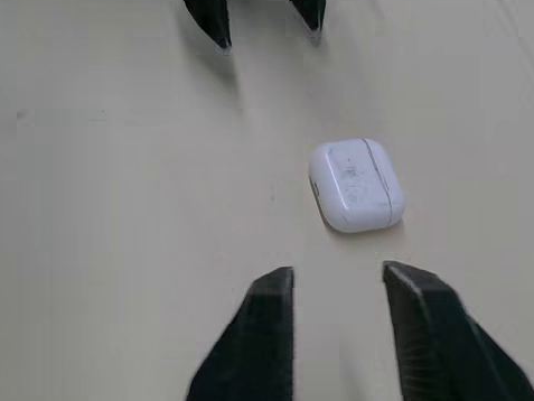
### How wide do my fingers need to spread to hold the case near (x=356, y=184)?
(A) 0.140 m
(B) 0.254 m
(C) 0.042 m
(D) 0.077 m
(C)

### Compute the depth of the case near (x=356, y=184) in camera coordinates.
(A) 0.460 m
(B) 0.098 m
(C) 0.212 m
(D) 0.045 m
(C)

